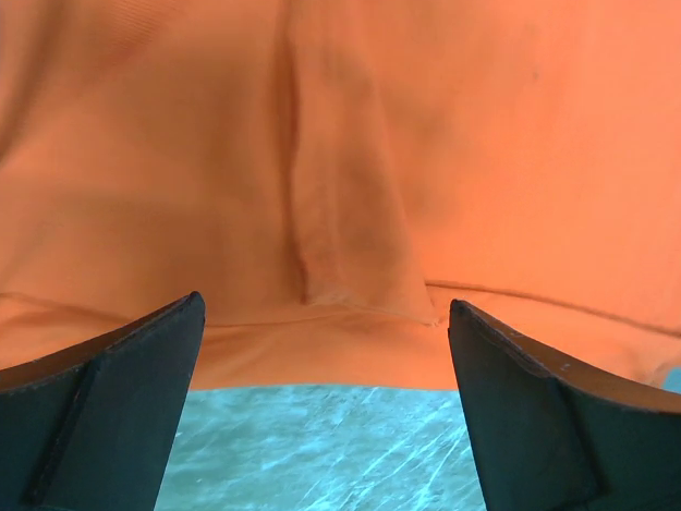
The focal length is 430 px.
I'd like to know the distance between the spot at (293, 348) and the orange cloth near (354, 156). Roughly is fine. 11cm
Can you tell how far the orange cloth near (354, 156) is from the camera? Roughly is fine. 18cm
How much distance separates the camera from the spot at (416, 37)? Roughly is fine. 17cm
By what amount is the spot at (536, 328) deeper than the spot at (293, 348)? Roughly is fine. 8cm
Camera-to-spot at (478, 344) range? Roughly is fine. 12cm
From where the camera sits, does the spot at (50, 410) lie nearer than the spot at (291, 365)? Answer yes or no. yes
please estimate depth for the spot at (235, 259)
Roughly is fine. 19cm
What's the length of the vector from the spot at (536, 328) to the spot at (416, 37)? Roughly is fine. 23cm
